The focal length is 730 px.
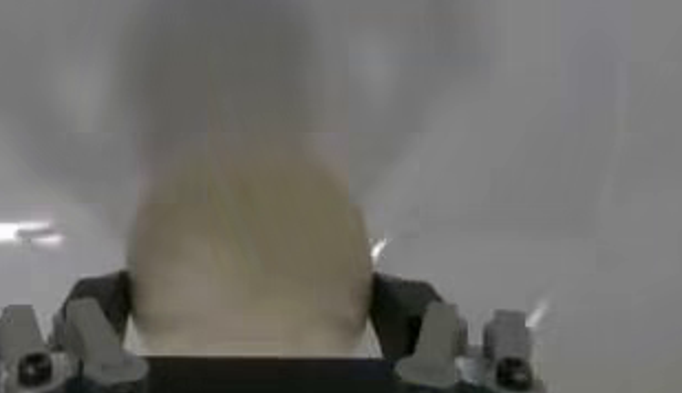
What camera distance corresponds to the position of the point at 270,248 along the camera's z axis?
212 mm

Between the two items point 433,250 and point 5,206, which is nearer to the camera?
point 5,206

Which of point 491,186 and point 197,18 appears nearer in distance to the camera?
point 197,18

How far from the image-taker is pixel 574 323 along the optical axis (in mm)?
304

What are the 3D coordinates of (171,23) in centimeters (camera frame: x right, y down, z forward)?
(-5.8, -6.0, 24.3)

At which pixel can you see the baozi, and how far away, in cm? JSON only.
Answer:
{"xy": [246, 239], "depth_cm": 21.1}

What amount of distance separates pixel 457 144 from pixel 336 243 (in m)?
0.080

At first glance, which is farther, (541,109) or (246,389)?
(541,109)

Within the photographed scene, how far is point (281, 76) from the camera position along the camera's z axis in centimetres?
25.6

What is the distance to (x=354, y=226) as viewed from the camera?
0.734 ft

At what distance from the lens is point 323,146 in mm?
265

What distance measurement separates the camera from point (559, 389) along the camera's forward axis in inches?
12.12

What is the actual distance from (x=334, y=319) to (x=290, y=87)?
8.7 cm

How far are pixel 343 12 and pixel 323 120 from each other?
1.53 inches

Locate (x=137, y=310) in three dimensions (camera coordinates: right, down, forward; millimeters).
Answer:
(-58, 33, 208)

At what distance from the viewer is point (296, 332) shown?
21.0cm

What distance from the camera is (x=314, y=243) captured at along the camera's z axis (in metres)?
0.216

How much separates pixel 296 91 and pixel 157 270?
3.39 inches
